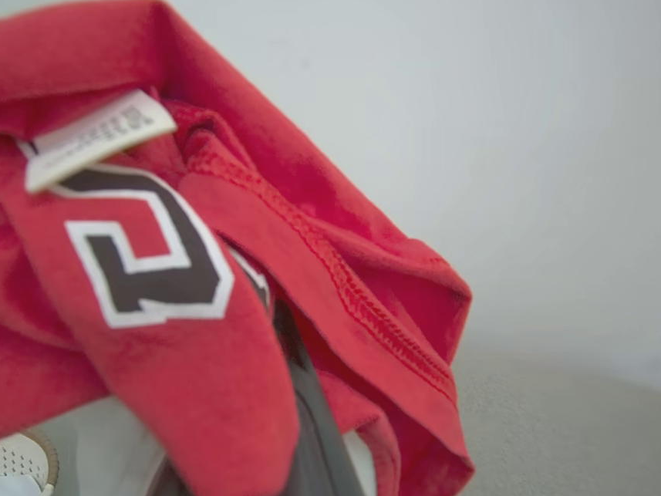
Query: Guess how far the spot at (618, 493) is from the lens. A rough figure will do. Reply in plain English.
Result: Its depth is about 322 millimetres.
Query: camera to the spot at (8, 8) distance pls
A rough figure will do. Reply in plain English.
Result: About 505 millimetres from the camera.
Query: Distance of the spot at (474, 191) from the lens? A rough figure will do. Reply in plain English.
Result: Somewhere near 659 millimetres.
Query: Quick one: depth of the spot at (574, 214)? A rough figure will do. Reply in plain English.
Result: Depth: 678 millimetres.
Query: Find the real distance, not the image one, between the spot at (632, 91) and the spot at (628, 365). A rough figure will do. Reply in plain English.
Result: roughly 526 millimetres
